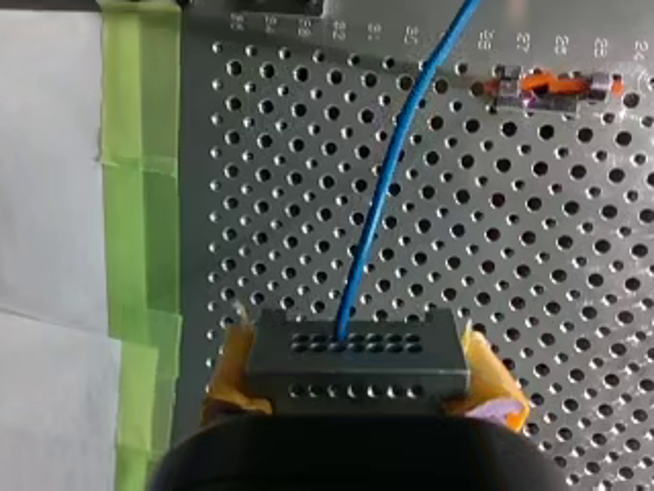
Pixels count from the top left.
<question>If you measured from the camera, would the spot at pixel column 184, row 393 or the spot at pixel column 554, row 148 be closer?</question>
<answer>That's the spot at pixel column 554, row 148.</answer>
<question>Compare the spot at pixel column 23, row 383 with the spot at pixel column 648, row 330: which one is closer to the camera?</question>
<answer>Should be the spot at pixel column 648, row 330.</answer>
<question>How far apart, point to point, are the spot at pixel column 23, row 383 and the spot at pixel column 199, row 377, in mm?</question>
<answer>About 140 mm.</answer>
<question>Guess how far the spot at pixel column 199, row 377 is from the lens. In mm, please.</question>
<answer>418 mm, roughly.</answer>
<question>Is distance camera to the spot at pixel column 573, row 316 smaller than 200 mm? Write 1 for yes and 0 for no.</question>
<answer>0</answer>
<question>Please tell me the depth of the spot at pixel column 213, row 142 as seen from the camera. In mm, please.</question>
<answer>The spot at pixel column 213, row 142 sits about 379 mm away.</answer>
